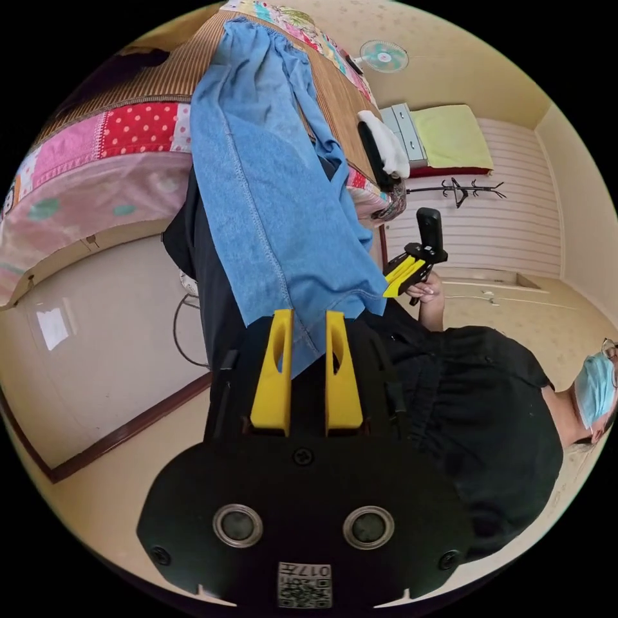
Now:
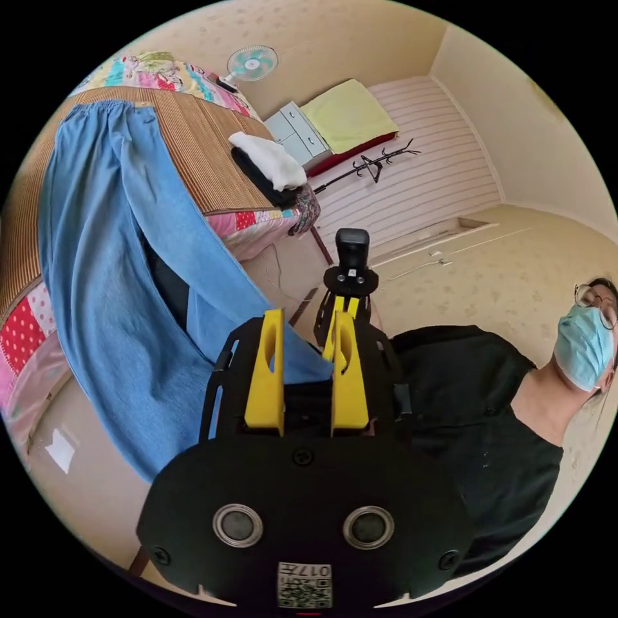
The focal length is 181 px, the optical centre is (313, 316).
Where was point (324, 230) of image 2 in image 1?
[392, 232]
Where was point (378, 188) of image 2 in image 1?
[457, 214]
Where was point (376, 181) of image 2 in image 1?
[457, 207]
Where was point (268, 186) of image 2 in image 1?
[379, 165]
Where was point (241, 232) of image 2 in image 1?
[353, 188]
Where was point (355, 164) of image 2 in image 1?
[444, 183]
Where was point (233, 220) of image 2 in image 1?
[352, 175]
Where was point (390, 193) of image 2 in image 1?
[466, 223]
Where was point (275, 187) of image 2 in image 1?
[385, 169]
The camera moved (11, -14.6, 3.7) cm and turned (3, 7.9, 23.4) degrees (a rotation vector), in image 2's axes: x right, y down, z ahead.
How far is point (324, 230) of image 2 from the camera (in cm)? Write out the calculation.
Match in image 1: (392, 232)
Lens distortion: too large to triangulate
Depth by eye ~ 240.2 cm
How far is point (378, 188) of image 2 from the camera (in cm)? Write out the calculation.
Match in image 1: (457, 214)
Lens distortion: too large to triangulate
Depth by eye ~ 182.8 cm
